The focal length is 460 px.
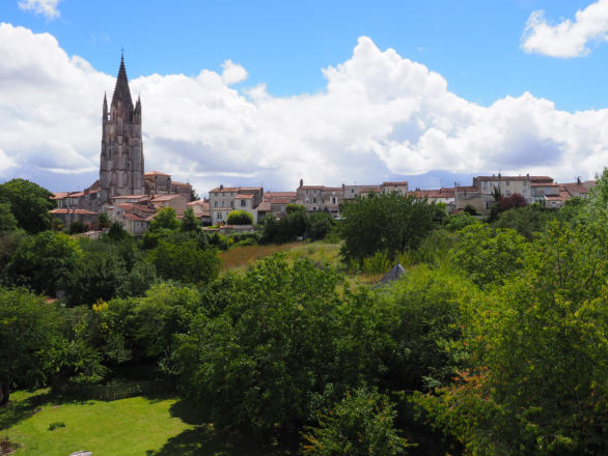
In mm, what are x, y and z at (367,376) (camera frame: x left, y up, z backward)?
(-2531, -5923, -18080)

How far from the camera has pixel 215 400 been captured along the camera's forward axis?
1817 centimetres

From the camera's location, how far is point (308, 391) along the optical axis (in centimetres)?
1714

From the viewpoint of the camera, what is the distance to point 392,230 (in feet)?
147

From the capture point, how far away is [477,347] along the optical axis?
46.7ft

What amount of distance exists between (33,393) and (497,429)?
24.7m

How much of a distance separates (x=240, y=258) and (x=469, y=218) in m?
34.5

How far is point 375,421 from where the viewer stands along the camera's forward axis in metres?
15.2

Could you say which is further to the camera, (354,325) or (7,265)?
(7,265)

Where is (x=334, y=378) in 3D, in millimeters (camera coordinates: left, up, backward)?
(-1189, -5891, -17718)

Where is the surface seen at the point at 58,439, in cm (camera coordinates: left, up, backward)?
(1047, -906, -1920)

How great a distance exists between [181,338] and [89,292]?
18.6 metres

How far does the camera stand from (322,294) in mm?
18834

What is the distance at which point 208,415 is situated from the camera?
22339 mm

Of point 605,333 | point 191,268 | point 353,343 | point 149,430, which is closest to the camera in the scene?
point 605,333

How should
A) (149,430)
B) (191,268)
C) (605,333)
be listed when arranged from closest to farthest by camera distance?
1. (605,333)
2. (149,430)
3. (191,268)

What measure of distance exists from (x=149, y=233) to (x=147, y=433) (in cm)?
4782

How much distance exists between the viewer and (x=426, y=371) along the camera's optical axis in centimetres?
1913

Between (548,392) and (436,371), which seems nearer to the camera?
(548,392)

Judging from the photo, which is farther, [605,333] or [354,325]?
[354,325]

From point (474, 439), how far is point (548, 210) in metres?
58.3

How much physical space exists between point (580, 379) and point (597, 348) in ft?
3.01

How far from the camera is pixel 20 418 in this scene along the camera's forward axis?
21.6 metres
